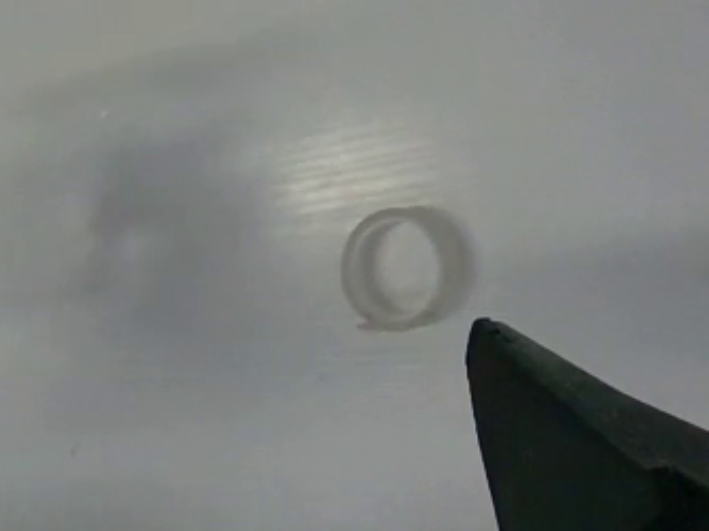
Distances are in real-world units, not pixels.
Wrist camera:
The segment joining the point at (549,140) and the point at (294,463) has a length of 0.187 metres.
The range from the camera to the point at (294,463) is 0.400 metres.
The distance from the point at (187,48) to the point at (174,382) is 0.164 metres.
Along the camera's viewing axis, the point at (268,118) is 0.389 metres out.
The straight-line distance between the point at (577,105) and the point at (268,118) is 0.135 metres.
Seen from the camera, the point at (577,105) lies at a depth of 0.355 metres.
